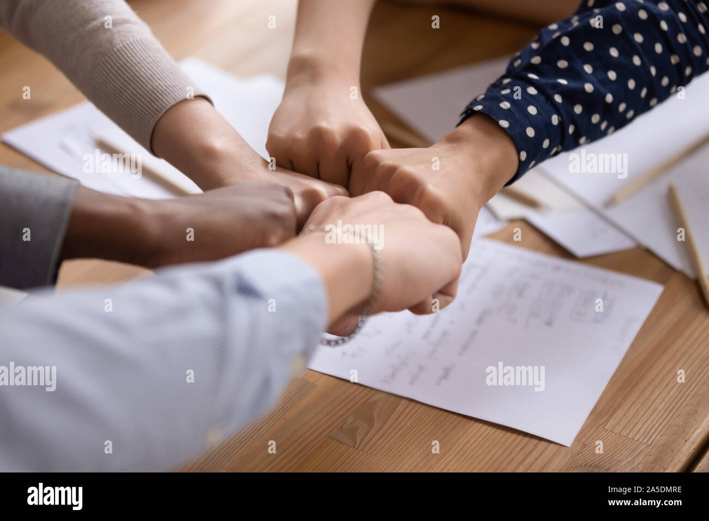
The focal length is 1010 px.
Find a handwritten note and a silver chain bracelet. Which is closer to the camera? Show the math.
Handwritten note: pixel (505, 341), depth ≈ 66.8 cm
Silver chain bracelet: pixel (371, 294), depth ≈ 55.5 cm
Depths: 55.5 < 66.8
Closer: silver chain bracelet
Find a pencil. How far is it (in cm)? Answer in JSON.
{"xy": [425, 144], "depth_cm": 84.1}
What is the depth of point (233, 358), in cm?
47.3
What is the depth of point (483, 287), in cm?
71.1
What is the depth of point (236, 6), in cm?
102.9
